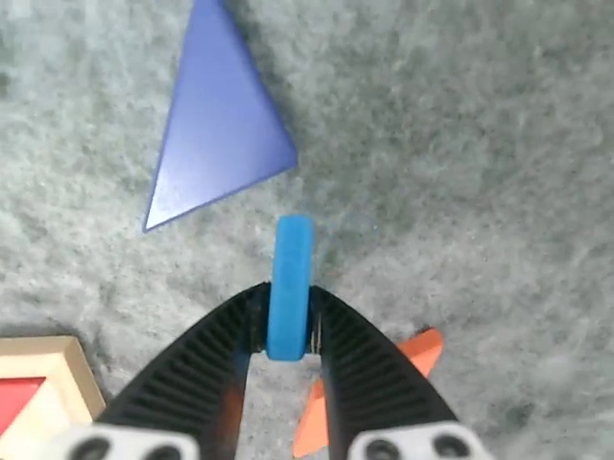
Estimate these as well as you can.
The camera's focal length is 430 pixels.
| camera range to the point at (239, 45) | 10.2 cm |
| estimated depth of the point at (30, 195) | 12.7 cm |
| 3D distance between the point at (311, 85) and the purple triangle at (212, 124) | 2.7 cm |
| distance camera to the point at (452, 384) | 15.8 cm |
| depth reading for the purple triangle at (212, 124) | 10.9 cm |
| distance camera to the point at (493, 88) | 11.2 cm |
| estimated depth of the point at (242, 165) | 11.3 cm |
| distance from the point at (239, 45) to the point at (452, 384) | 13.3 cm |
